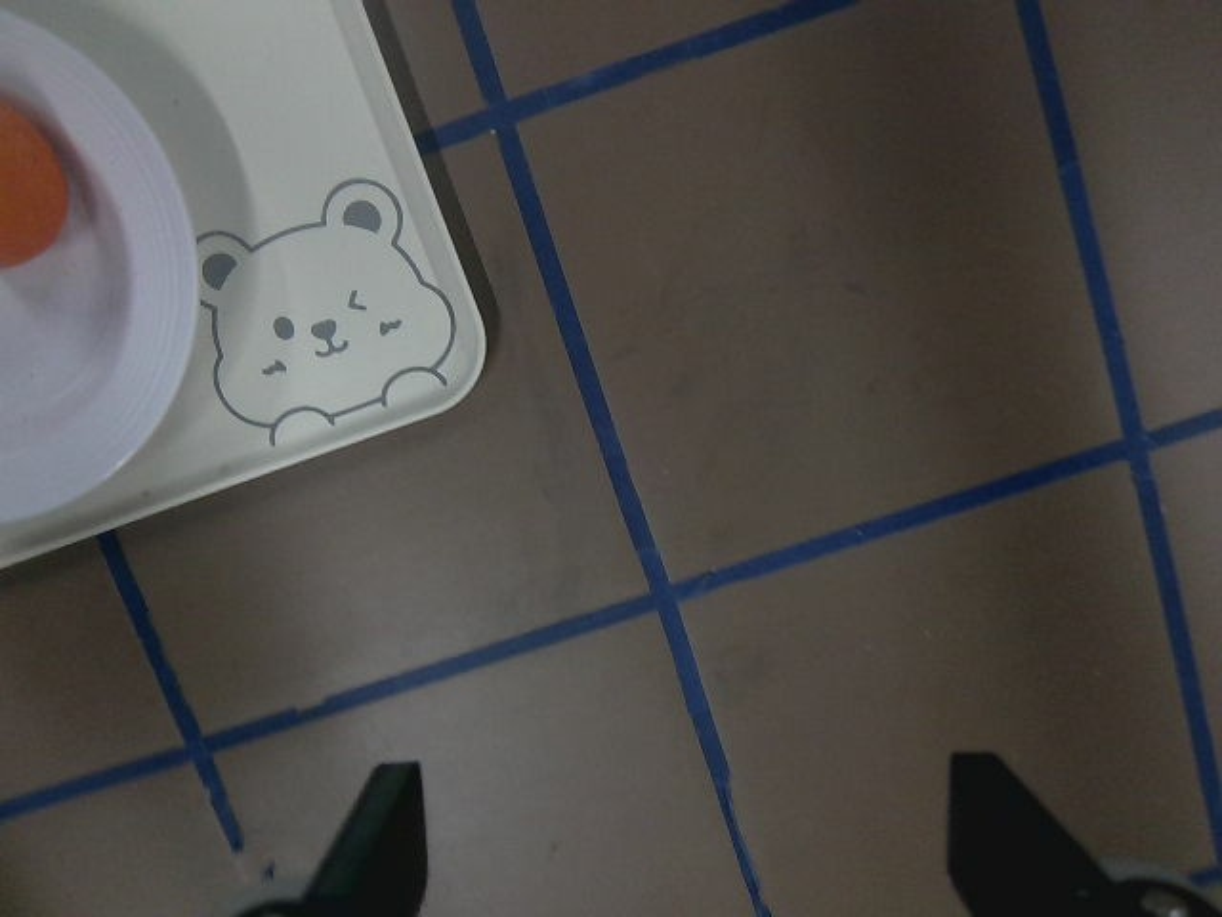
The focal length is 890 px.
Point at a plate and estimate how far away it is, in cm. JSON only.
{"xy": [100, 316], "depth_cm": 40.5}
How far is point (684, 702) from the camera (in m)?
0.439
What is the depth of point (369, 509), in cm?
42.2
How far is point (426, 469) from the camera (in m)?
0.420
